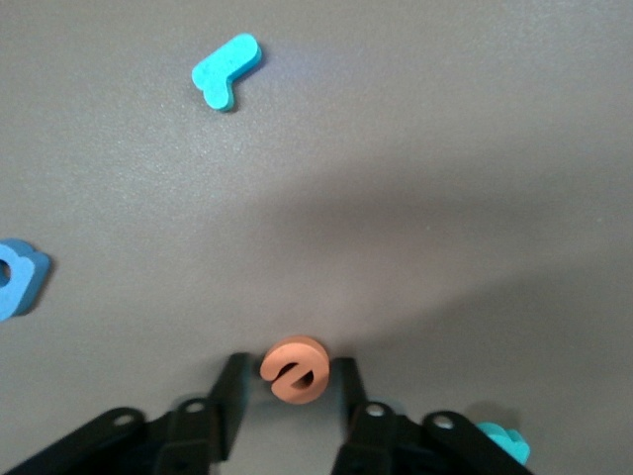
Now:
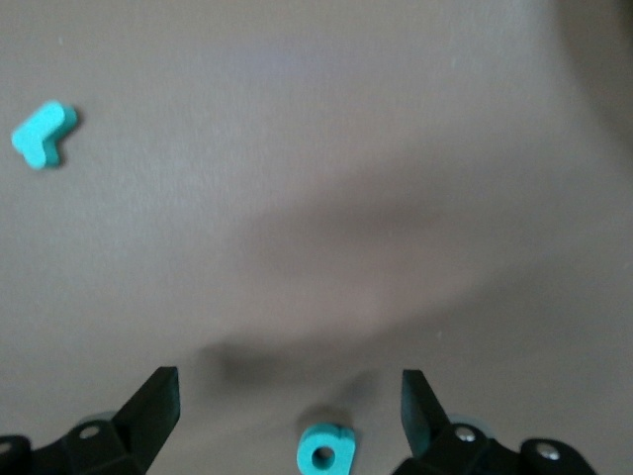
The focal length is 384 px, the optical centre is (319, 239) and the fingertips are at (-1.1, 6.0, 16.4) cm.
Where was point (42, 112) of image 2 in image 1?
[232, 46]
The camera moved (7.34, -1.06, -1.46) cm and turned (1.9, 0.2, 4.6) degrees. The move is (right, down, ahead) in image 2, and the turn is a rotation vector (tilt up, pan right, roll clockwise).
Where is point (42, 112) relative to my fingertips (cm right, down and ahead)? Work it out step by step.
Match in image 1: (232, 46)
Lens distortion: small
Without the rotation = (232, 46) rotated by (-1.9, -0.2, -4.6) degrees = (217, 69)
Disparity in x = 217 - 42 = 175 px
Pixels from centre = 217 - 319 = -102 px
Depth = (focal length * move right - pixels from centre * move ahead) / disparity = (384 * 7.34 - (-102) * (-1.46)) / 175 = (2818.56 - 148.92) / 175 = 2669.64 / 175 = 15.3 cm
Right of the camera ~ -11.2 cm
Down from the camera ~ -5.1 cm
Offset = (right, down, depth) - fingertips = (-11.2, -5.1, 15.3) - (-1.1, 6.0, 16.4) = (-10.1, -11.1, -1.1) cm
Would the fingertips close on that exact spot? no
